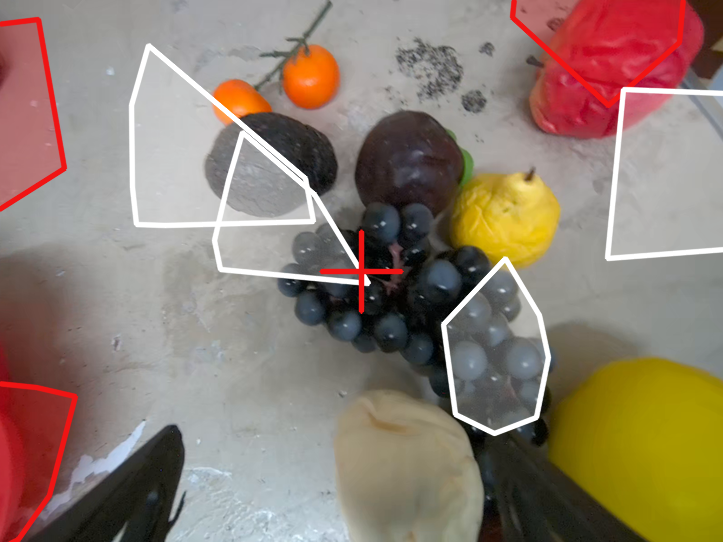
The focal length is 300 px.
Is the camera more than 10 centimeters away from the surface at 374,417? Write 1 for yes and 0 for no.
1
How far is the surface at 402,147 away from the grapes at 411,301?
Around 7.4 centimeters, point to point.
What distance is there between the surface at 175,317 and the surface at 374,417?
About 14.7 centimeters apart.
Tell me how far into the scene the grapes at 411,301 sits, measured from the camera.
The camera is 15.3 centimeters from the grapes at 411,301.
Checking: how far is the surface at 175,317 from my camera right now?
Close to 19.5 centimeters.
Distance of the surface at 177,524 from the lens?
Somewhere near 16.6 centimeters.
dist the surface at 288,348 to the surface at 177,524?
It comes to 11.0 centimeters.
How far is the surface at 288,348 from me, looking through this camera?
Approximately 19.1 centimeters.
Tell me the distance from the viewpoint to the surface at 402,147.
The camera is 15.9 centimeters from the surface at 402,147.
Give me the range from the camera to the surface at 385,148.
Close to 16.3 centimeters.
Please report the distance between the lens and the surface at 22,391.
The surface at 22,391 sits about 18.0 centimeters away.
